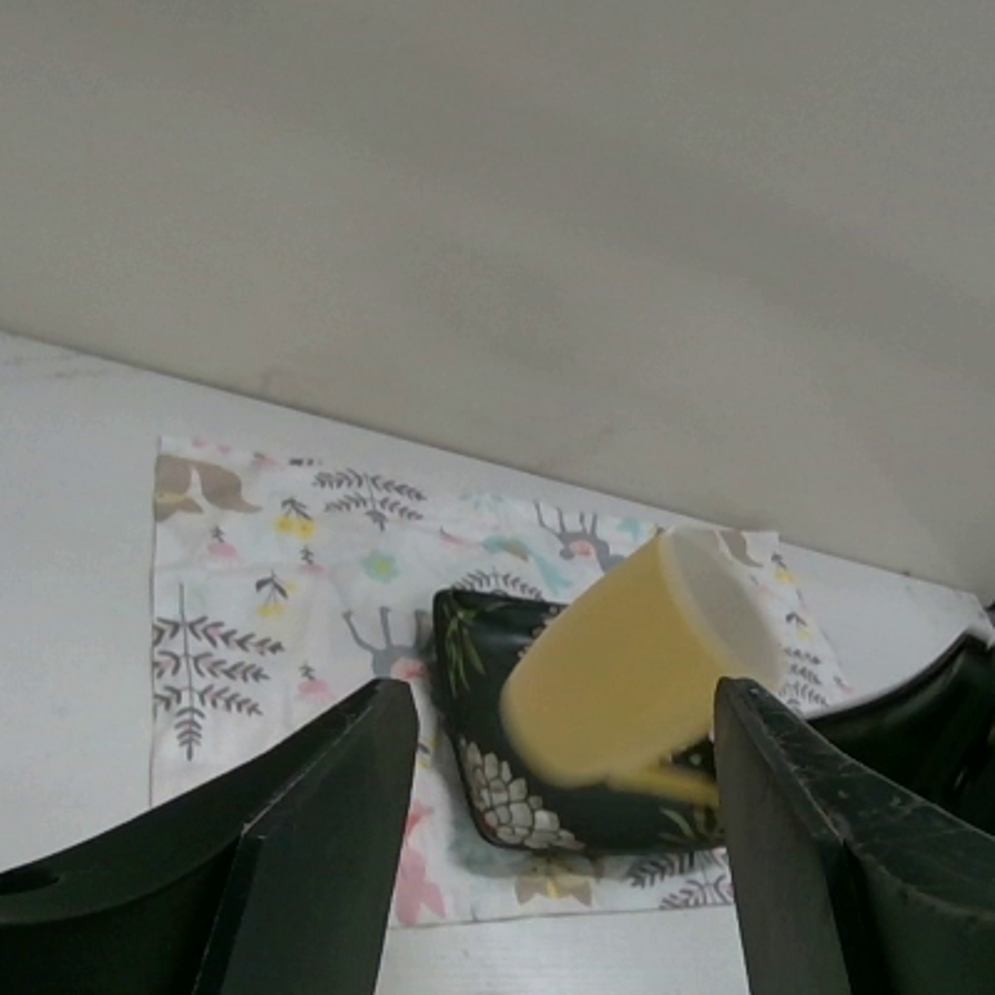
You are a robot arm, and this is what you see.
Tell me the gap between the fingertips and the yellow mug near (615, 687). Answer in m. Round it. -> 0.25 meters.
